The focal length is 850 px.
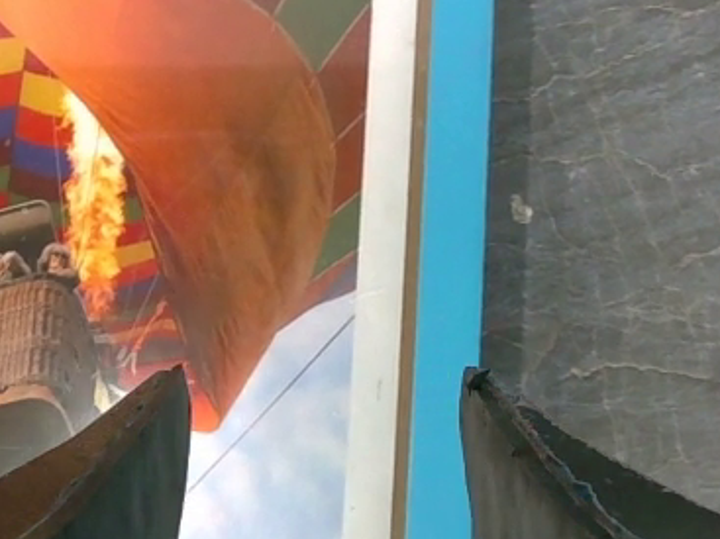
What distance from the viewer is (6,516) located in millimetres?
81

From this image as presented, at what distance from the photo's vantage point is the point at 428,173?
0.27 m

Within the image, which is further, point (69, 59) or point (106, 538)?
point (69, 59)

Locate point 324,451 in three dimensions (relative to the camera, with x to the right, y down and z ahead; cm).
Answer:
(-1.2, 6.1, 28.1)

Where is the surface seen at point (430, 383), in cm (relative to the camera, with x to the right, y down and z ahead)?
(2.2, 3.5, 26.2)

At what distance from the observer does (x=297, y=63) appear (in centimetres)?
30.7

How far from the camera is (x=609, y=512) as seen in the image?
3.30 inches

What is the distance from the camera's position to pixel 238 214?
30.0 cm

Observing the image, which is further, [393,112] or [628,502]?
[393,112]

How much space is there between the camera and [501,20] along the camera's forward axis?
11.87 inches

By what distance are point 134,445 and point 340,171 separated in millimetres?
202

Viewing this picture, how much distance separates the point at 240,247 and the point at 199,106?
55 mm

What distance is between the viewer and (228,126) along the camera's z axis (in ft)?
1.00

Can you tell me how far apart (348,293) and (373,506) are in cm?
7.2

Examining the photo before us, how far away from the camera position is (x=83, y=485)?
8.9 cm

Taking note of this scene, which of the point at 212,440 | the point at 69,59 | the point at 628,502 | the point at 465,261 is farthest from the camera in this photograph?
the point at 69,59

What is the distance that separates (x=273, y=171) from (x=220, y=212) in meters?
0.02

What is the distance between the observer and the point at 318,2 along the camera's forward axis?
0.31 metres

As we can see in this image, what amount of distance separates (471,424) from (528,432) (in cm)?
2.7

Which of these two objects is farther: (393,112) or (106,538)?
(393,112)

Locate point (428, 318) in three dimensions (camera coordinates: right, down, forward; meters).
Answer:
(0.021, 0.015, 0.265)

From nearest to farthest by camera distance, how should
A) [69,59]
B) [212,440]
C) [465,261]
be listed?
1. [465,261]
2. [212,440]
3. [69,59]

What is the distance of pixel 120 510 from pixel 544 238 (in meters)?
0.21
